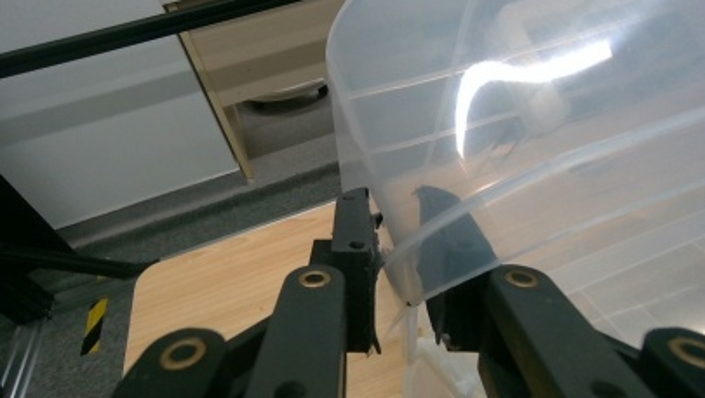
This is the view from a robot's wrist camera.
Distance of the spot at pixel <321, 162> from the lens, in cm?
Its depth is about 155 cm.
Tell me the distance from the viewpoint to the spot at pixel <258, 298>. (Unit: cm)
Roughly 39 cm from the viewpoint.
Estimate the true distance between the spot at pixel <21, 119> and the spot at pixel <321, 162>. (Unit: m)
It comes to 0.96 m.
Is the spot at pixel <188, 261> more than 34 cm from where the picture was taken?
yes
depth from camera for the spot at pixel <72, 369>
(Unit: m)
The camera is 1.04 m from the spot at pixel <72, 369>.
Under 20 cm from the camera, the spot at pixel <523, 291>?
yes
